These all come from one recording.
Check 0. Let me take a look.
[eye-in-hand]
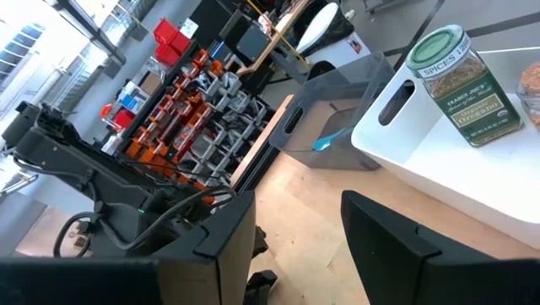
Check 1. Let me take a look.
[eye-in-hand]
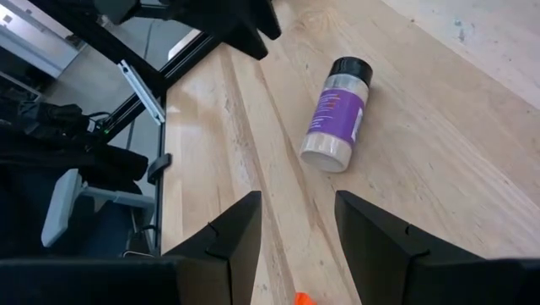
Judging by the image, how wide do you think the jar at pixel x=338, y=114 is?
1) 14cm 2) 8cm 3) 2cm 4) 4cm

4

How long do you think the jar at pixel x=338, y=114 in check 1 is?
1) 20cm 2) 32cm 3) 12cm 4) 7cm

3

